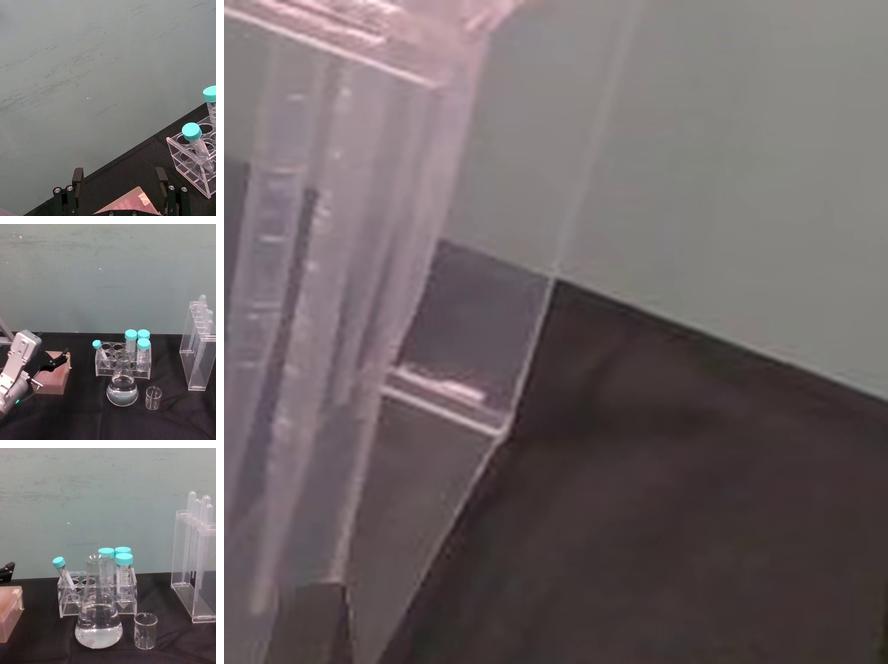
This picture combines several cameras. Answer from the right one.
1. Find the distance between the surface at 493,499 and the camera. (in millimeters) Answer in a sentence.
The distance between the lens and the surface at 493,499 is 379 mm.
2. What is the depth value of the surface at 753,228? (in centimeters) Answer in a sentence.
The camera sees the surface at 753,228 at a depth of 86 cm.
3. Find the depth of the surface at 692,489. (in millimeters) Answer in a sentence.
Measured from the camera, the surface at 692,489 is 401 mm away.
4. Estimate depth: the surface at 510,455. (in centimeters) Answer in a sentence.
Looking through the camera, the surface at 510,455 is about 39 cm away.
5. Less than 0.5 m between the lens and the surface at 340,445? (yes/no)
yes
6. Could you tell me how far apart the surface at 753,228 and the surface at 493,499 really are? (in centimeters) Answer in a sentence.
A straight line from the surface at 753,228 to the surface at 493,499 would be 52 cm long.
